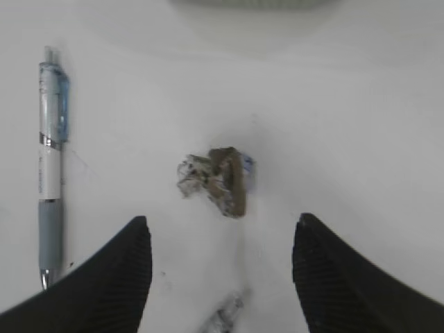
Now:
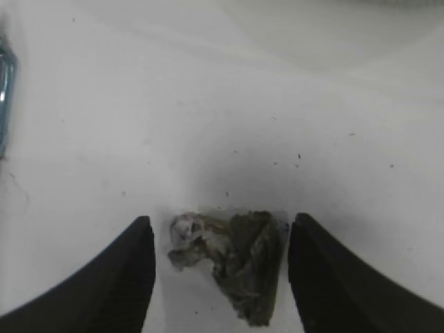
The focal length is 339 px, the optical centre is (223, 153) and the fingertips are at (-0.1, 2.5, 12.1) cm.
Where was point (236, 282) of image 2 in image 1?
[213, 183]
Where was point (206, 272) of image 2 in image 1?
[203, 197]
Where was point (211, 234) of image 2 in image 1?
[199, 163]
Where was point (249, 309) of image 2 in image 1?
[227, 206]
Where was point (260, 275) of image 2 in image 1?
[228, 179]
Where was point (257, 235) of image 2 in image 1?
[224, 157]
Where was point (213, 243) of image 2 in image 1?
[199, 167]
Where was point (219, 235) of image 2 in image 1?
[203, 163]
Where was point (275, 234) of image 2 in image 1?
[237, 159]
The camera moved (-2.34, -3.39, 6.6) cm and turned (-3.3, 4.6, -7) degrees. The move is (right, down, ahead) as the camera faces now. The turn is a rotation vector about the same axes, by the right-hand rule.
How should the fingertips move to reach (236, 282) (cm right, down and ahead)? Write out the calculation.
Match in image 1: (213, 183)
Lens distortion: small
Corrected for the turn = (213, 183) rotated by (3.3, -4.6, 7) degrees = (183, 160)
Parallax in y = 160 - 282 = -122 px
Pixels from centre = 160 - 153 = 7 px
Depth = (focal length * move down - pixels from centre * move ahead) / parallax = (339 * (-3.39) - 7 * 6.6) / (-122) = (-1149.21 - 46.2) / (-122) = -1195.41 / (-122) = 9.8 cm
Right of the camera = (x - centre x) * depth / focal length = (236 - 223) * 9.8 / 339 = 0.4 cm
Down from the camera = (y - centre y) * depth / focal length = (282 - 153) * 9.8 / 339 = 3.7 cm
Offset = (right, down, depth) - fingertips = (0.4, 3.7, 9.8) - (-0.1, 2.5, 12.1) = (0.5, 1.2, -2.3) cm
Would closing now pinch that exact spot? maybe
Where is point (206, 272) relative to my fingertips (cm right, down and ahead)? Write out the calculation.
Match in image 1: (203, 197)
Lens distortion: small
Corrected for the turn = (203, 197) rotated by (3.3, -4.6, 7) degrees = (172, 173)
Parallax in y = 173 - 272 = -99 px
Pixels from centre = 173 - 153 = 20 px
Depth = (focal length * move down - pixels from centre * move ahead) / parallax = (339 * (-3.39) - 20 * 6.6) / (-99) = (-1149.21 - 132) / (-99) = -1281.21 / (-99) = 12.9 cm
Right of the camera = (x - centre x) * depth / focal length = (206 - 223) * 12.9 / 339 = -0.6 cm
Down from the camera = (y - centre y) * depth / focal length = (272 - 153) * 12.9 / 339 = 4.5 cm
Offset = (right, down, depth) - fingertips = (-0.6, 4.5, 12.9) - (-0.1, 2.5, 12.1) = (-0.5, 2.0, 0.8) cm
Would closing now pinch that exact spot? no
